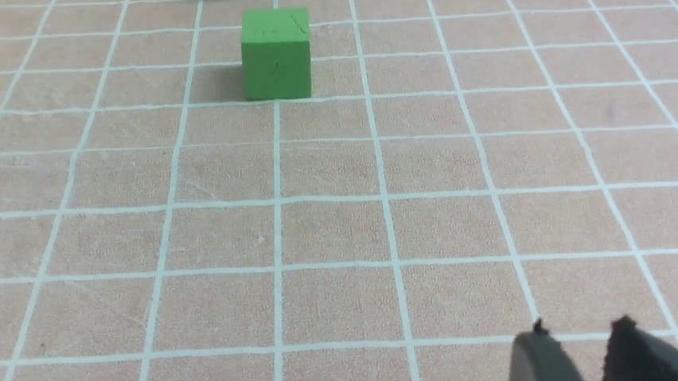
**Tell me the distance from the viewpoint to point (586, 285). Answer in millimetres. Reply in plain English.**
288 mm, roughly.

**Assess if point (652, 366) is at a larger distance from the camera than point (512, 330). Reply YES or NO.**
NO

**Depth estimate for point (13, 126), please. Answer in millimetres. Reply in plain English.**
Approximately 365 mm.

